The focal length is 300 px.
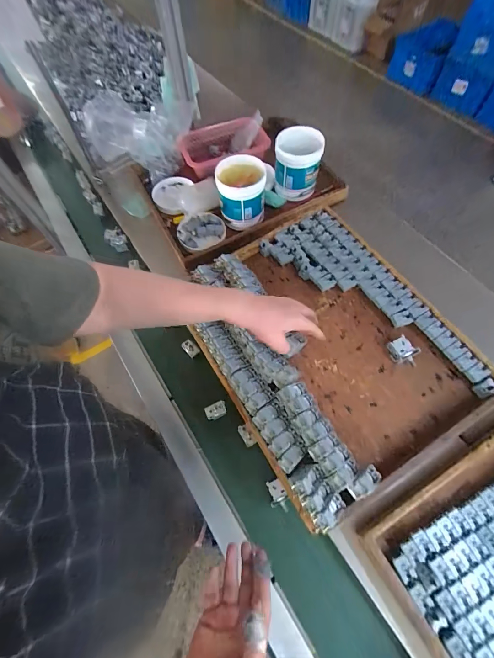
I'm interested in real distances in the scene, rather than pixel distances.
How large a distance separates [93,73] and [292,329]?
136.9cm

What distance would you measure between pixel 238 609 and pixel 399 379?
1.340 ft

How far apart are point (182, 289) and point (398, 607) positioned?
0.565 metres

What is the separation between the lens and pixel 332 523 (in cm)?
41.3

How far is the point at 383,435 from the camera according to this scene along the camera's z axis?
496 millimetres

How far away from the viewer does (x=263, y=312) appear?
0.457 m

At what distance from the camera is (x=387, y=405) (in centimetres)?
51.3

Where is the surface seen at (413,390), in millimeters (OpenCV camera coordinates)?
(286, 105, 518)

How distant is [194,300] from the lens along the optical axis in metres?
0.428

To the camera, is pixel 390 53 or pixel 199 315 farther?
pixel 390 53

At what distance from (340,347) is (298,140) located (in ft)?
1.941

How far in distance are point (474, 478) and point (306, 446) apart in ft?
1.061

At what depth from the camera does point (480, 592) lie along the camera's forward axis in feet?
1.439

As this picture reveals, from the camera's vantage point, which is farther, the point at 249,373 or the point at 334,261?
the point at 334,261

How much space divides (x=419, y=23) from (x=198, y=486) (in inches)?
103.54

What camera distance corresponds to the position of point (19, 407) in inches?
9.36

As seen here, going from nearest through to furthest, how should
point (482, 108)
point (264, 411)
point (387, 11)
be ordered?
1. point (264, 411)
2. point (387, 11)
3. point (482, 108)

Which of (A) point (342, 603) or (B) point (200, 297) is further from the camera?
(A) point (342, 603)

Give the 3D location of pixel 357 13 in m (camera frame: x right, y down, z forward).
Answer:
(0.632, -1.802, 1.712)

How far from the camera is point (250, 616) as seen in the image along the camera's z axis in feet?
1.069

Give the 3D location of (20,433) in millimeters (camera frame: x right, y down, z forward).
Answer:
(-174, 81, 230)

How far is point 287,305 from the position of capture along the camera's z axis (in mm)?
492

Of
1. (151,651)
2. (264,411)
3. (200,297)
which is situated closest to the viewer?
(200,297)
